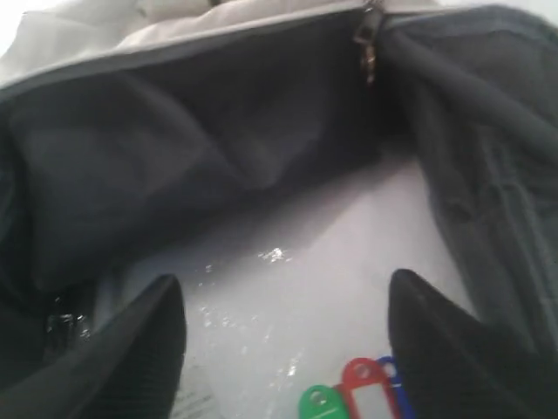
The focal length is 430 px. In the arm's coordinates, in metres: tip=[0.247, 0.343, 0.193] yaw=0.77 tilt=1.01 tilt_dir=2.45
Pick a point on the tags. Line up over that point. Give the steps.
Tags: pixel (353, 397)
Spot straight below the gripper: (314, 402)
Error right in the image ~ 0.018 m
Error up in the image ~ 0.002 m
Image right, in the arm's axes = (cos(yaw), sin(yaw)) = (cos(0.77), sin(0.77)) = (0.718, 0.696)
Image up, in the arm's axes = (-sin(yaw), cos(yaw)) = (-0.696, 0.718)
Move = error right * image right + error up * image up = 0.018 * (0.718, 0.696) + 0.002 * (-0.696, 0.718) = (0.012, 0.014) m
Goal = tip + move = (0.247, 0.343) + (0.012, 0.014) = (0.259, 0.357) m
Length of the move = sqrt(0.012**2 + 0.014**2) = 0.018 m
Lined up before the move (within 0.02 m)? 0.018 < 0.02, so yes
